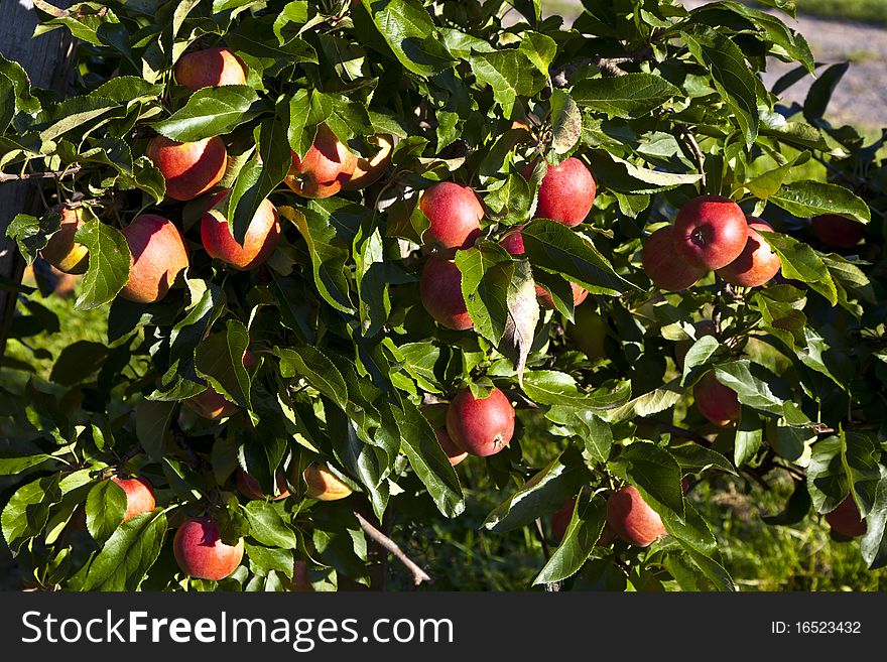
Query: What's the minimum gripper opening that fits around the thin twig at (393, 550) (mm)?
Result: Approximately 9 mm.
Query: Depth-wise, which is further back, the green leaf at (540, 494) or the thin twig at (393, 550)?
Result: The thin twig.
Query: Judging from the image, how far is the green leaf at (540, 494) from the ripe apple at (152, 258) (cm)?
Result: Approximately 40.0 cm.
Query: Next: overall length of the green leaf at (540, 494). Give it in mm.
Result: Approximately 101 mm.
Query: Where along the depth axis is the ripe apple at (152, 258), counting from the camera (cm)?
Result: Approximately 121.2 cm.
